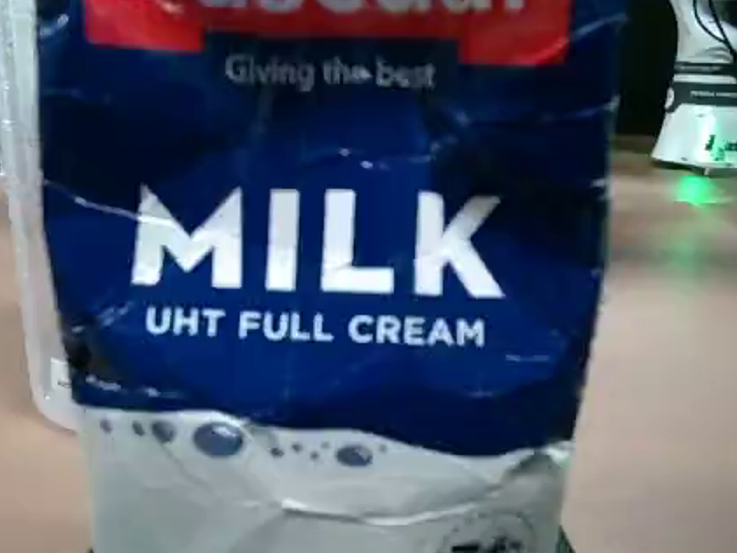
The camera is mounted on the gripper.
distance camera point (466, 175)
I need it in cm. about 7.3cm
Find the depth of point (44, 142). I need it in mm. about 75mm
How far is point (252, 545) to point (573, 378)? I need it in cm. about 4.2cm
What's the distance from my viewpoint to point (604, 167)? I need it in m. about 0.072m
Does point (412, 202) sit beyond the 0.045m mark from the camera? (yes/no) yes
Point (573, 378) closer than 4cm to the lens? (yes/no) no
